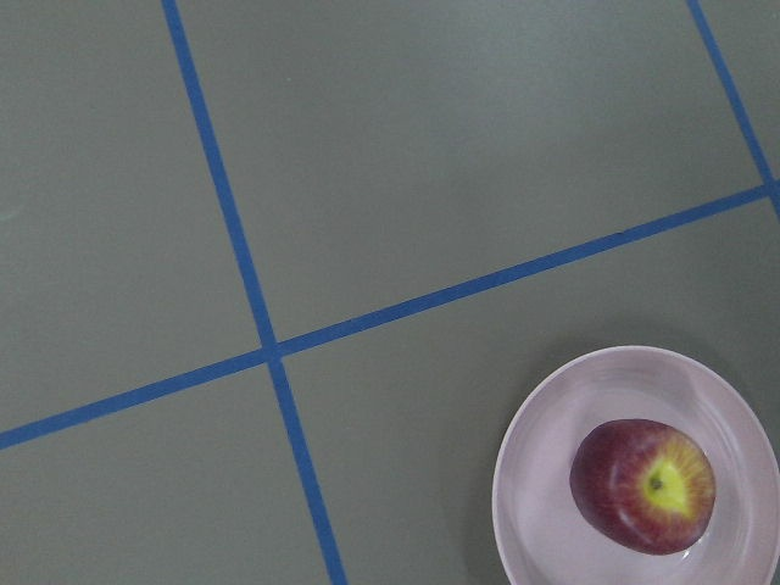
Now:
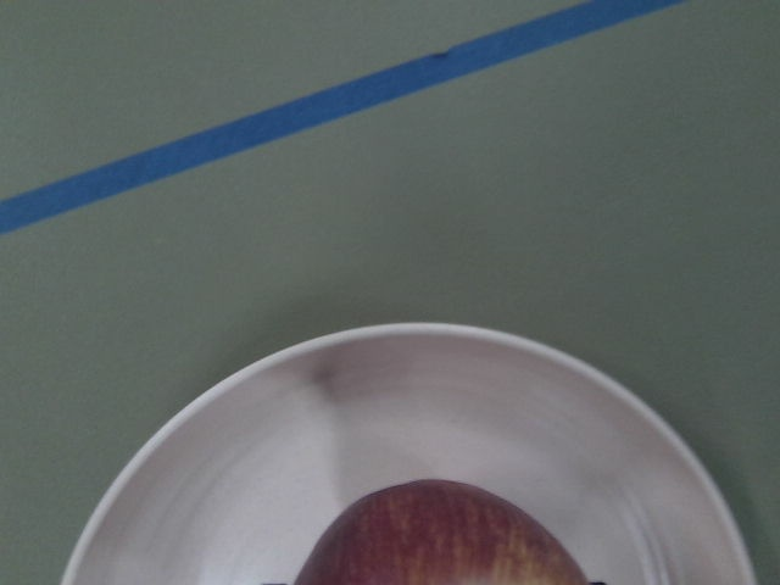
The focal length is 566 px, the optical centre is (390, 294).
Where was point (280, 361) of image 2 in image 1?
[584, 358]
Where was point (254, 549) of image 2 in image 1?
[557, 448]
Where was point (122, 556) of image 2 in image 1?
[514, 444]
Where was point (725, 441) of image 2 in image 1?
[753, 404]
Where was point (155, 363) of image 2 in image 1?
[506, 365]
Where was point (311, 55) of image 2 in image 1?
[567, 231]
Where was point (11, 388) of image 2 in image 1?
[443, 375]
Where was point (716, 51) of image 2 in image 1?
[735, 233]
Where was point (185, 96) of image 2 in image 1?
[515, 248]
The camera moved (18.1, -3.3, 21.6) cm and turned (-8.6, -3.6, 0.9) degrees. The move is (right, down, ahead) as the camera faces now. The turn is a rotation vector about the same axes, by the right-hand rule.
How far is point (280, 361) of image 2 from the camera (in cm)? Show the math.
Match in image 1: (584, 358)
Lens distortion: small
Corrected for the turn = (584, 358) rotated by (8.6, 3.6, -0.9) degrees = (624, 270)
Shift in x = 624 - 280 = 344 px
Pixels from centre = 624 - 390 = 234 px
Depth = (focal length * move right - pixels from centre * move ahead) / shift = (566 * 18.1 - 234 * 21.6) / 344 = (10244.6 - 5054.4) / 344 = 5190.2 / 344 = 15.1 cm
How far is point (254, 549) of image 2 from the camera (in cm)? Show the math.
Match in image 1: (557, 448)
Lens distortion: small
Corrected for the turn = (557, 448) rotated by (8.6, 3.6, -0.9) degrees = (593, 359)
Shift in x = 593 - 254 = 339 px
Pixels from centre = 593 - 390 = 203 px
Depth = (focal length * move right - pixels from centre * move ahead) / shift = (566 * 18.1 - 203 * 21.6) / 339 = (10244.6 - 4384.8) / 339 = 5859.8 / 339 = 17.3 cm
